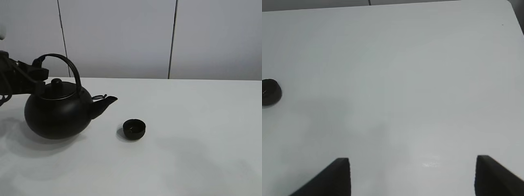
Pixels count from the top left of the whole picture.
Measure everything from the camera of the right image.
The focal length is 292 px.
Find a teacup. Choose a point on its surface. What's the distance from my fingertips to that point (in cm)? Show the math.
Where the fingertips would meet: pixel (416, 193), depth ~ 12.0 cm
Teacup: pixel (266, 92), depth ~ 45.0 cm
Forward = object depth - fingertip depth = 45.0 - 12.0 = 33.0 cm
Right of the fingertips ~ -21.5 cm
Down from the fingertips ~ -7.1 cm
Distance = sqrt(forward**2 + right**2 + down**2) = sqrt(33.0**2 + (-21.5)**2 + (-7.1)**2) = 40.0 cm
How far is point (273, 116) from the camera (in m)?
0.447
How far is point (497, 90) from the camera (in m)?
0.468
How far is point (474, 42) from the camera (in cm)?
53.5
